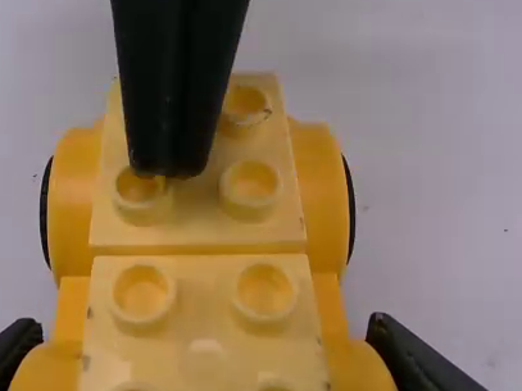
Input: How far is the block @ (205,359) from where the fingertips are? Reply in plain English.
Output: roughly 31 millimetres
